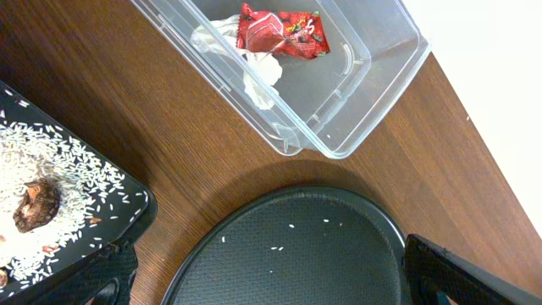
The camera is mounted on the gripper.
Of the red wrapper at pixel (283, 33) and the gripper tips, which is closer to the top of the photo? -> the red wrapper at pixel (283, 33)
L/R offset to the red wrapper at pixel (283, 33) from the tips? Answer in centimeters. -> 1.2 centimeters right
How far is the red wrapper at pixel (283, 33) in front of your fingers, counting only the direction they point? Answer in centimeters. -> 26.4 centimeters
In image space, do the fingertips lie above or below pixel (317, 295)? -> above
